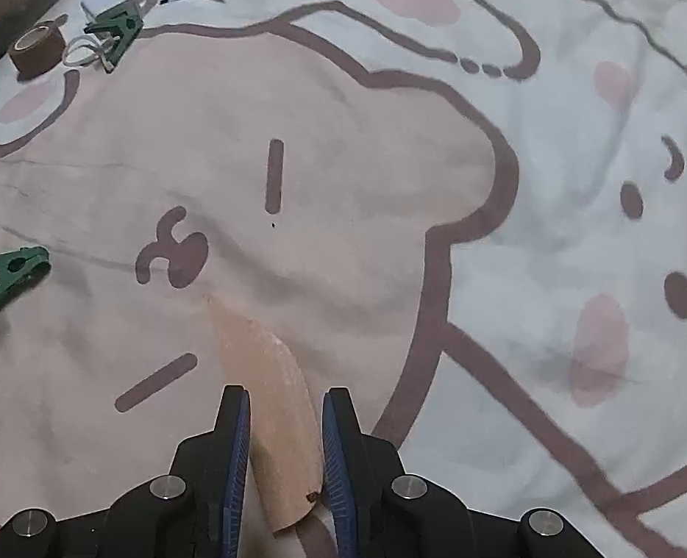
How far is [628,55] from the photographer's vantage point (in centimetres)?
23.5

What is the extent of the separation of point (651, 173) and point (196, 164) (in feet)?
0.776

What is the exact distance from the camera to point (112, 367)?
0.532 ft

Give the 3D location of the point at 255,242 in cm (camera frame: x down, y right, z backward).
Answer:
(-1.5, -3.6, -18.4)

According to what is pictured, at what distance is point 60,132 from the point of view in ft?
0.714

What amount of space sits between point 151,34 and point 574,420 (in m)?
0.321

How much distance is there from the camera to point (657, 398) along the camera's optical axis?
15.5 centimetres

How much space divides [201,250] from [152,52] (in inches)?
6.16

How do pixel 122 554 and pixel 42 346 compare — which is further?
pixel 42 346

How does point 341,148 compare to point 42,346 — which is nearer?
point 42,346

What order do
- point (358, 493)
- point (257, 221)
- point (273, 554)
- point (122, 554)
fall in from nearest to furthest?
point (122, 554)
point (358, 493)
point (273, 554)
point (257, 221)

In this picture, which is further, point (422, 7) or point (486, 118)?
point (422, 7)

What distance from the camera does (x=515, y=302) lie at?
0.570 ft

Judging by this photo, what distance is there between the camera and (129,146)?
0.683ft

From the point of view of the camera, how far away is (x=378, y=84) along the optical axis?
8.70 inches

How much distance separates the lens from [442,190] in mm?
196

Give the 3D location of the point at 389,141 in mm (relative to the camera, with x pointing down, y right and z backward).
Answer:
(-64, 22, -206)

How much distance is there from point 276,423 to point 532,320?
106mm

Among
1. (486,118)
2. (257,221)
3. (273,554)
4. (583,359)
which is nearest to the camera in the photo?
(273,554)

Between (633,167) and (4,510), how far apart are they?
0.340m

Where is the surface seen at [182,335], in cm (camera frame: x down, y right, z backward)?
(2.2, -6.3, -16.8)

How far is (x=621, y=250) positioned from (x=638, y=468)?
3.80 inches

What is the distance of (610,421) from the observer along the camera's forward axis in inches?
6.00
